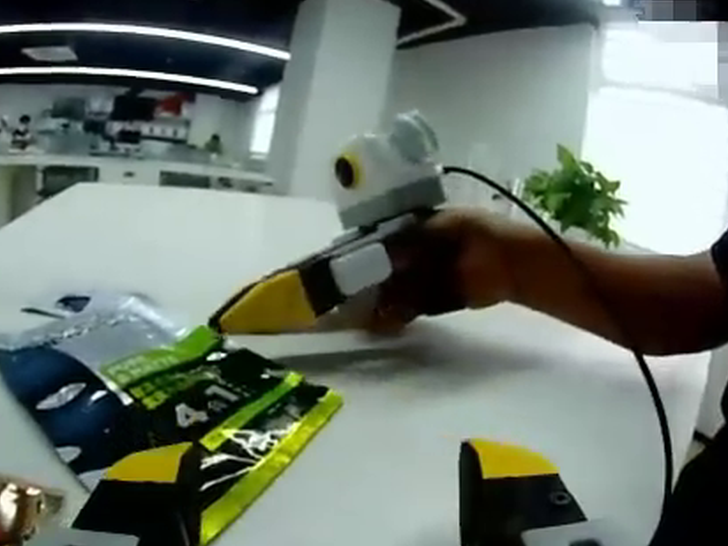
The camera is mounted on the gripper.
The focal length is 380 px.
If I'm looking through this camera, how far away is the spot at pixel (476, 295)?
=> 26.4cm
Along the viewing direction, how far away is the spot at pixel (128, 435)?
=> 11.0cm
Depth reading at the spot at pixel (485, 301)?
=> 26.7cm
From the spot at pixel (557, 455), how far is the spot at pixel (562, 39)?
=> 340.8cm
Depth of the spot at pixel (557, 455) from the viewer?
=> 16.2cm
